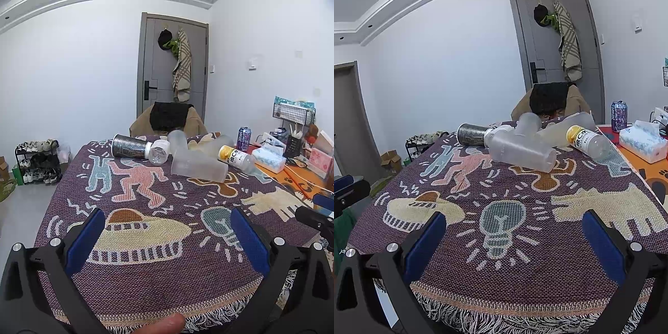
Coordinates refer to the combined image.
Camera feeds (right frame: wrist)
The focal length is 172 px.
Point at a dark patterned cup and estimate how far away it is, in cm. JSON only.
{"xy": [473, 134], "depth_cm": 58.7}
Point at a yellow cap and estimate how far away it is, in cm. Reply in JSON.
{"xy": [572, 134], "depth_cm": 45.2}
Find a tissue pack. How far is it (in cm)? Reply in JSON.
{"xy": [644, 141], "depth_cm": 35.2}
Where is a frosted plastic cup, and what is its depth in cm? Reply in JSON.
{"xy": [523, 152], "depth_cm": 39.8}
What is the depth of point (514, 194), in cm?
33.8
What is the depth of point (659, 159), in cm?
34.2
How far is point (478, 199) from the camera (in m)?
0.333
